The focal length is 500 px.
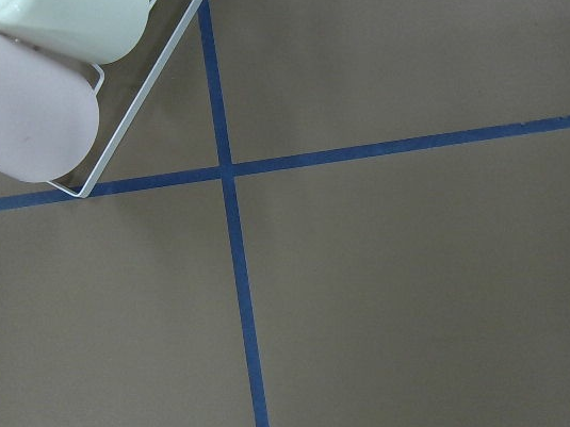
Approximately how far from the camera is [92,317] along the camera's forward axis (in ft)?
1.263

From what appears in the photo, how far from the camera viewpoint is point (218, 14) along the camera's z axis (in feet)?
1.287

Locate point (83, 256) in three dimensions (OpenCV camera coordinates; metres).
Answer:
(-0.156, 0.033, 0.387)

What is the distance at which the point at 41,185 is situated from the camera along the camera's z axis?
38.9cm

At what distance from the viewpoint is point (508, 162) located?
385mm

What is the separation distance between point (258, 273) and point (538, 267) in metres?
0.217

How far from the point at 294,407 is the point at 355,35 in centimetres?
29.4

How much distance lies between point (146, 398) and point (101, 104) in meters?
0.231

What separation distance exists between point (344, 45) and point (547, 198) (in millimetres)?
199

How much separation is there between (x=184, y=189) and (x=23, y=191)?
0.126 metres

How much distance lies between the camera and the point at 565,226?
0.383 metres

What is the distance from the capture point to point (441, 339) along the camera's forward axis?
1.251ft

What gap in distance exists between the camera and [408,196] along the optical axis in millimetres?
385

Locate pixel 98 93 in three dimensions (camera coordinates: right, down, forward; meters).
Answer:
(-0.146, -0.095, 0.391)

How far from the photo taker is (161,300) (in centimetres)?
38.5

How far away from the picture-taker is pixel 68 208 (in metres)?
0.388

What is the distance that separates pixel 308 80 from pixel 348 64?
0.113 feet

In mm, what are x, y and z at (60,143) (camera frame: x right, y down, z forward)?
(-126, -39, 278)
